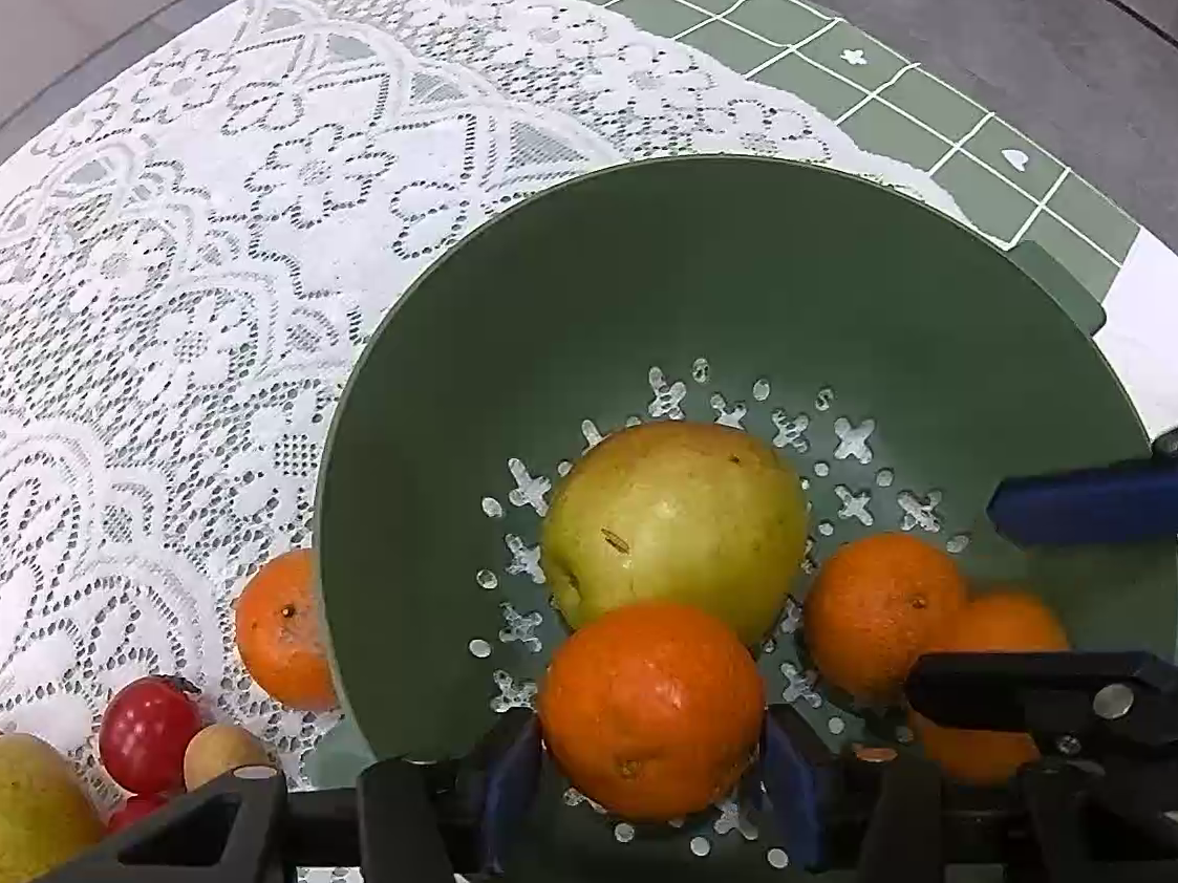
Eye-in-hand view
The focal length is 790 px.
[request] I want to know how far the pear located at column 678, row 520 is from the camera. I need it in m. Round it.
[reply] Around 0.18 meters.
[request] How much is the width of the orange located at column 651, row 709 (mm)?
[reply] I'd say 42 millimeters.
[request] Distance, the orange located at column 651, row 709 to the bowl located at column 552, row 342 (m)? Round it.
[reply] 0.12 meters
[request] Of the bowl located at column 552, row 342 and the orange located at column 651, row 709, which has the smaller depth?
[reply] The orange is in front.
